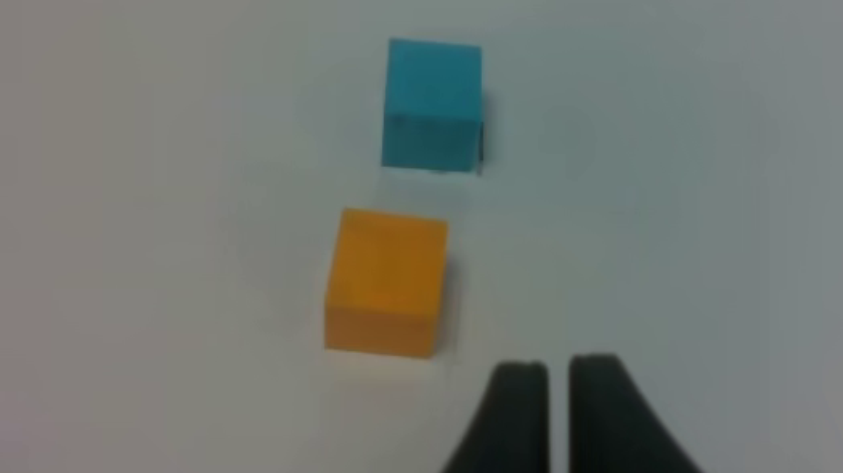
Is the orange cube at x=386, y=282 under 8.8 centimeters across? Answer yes or no.
Yes

Is the cyan-blue cube at x=432, y=101 wider than 3 centimeters in width? Answer yes or no.
Yes

Which way does the cyan-blue cube at x=432, y=101 have to go in the picture to reach the orange cube at x=386, y=282? Up or down?
Down

